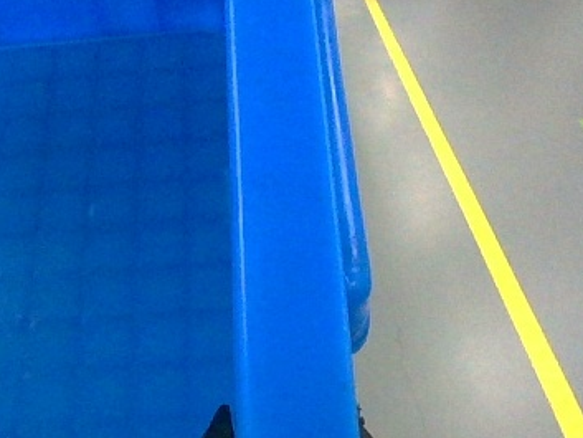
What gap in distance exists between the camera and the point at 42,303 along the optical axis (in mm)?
257

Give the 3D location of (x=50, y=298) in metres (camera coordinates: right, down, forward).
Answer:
(-0.097, 0.032, 0.258)

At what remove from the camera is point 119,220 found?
276mm

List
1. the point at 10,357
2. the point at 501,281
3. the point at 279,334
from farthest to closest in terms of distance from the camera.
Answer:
the point at 501,281 > the point at 10,357 > the point at 279,334

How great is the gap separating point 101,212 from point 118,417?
8.8 centimetres

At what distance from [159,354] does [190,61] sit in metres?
0.14

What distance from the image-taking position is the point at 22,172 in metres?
0.28

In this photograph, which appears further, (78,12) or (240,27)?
(78,12)

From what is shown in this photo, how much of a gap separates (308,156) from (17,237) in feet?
0.68

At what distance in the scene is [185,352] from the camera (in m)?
0.25

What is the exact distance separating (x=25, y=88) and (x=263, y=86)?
0.23m

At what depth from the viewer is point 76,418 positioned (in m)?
0.23

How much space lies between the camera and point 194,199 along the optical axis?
0.28 m

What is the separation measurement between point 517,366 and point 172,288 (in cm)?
133.8

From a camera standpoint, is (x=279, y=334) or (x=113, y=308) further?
(x=113, y=308)

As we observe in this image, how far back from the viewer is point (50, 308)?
0.26m

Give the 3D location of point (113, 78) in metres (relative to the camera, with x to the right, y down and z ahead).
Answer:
(-0.083, -0.065, 0.308)

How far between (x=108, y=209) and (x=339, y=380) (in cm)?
21.5

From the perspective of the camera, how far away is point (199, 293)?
0.26 m

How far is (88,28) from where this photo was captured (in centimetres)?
31.1

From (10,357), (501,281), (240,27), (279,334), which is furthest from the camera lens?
(501,281)

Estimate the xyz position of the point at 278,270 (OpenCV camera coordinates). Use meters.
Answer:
(-0.002, 0.007, 0.091)

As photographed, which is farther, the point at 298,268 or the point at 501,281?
the point at 501,281
